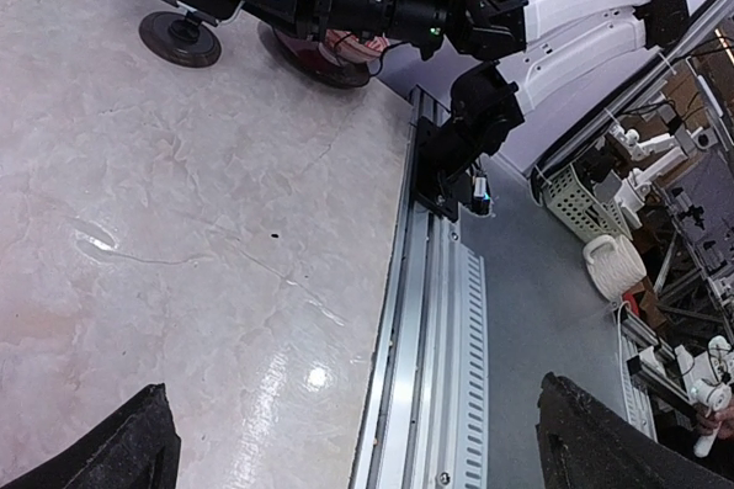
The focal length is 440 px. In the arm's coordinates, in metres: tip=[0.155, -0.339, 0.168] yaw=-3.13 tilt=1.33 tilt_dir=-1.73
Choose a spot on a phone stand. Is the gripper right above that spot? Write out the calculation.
Phone stand: pixel (181, 40)
Spot straight below the gripper: (183, 479)
Gap right in the picture ≈ -0.111 m
Gap up in the picture ≈ 0.370 m
Picture right, in the arm's axes = (cos(yaw), sin(yaw)) = (cos(-3.13), sin(-3.13)) = (-1.000, -0.012)
Picture up, in the arm's axes = (-sin(yaw), cos(yaw)) = (0.012, -1.000)
Move = gap right · picture right + gap up · picture up = -0.111 · (-1.000, -0.012) + 0.370 · (0.012, -1.000) = (0.115, -0.369) m
Target = tip + move = (0.155, -0.339) + (0.115, -0.369) = (0.270, -0.708) m
Length of the move = √(0.115² + (-0.369)²) = 0.387 m
Lined up (within 0.02 m)? 0.387 ≥ 0.02, so no
